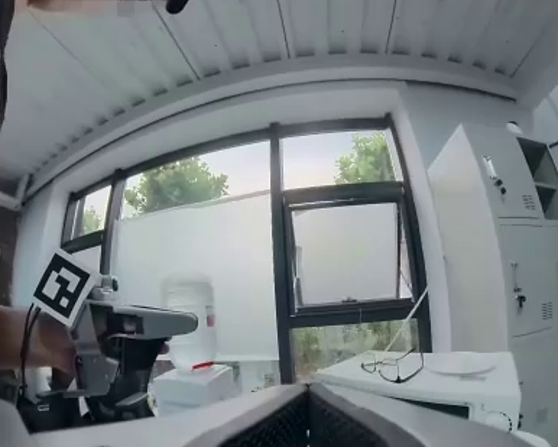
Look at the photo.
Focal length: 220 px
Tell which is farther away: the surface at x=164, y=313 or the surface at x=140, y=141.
the surface at x=140, y=141
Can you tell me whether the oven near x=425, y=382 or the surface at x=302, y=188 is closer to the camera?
the oven near x=425, y=382
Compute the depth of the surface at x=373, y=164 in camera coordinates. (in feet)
approximately 5.4 feet
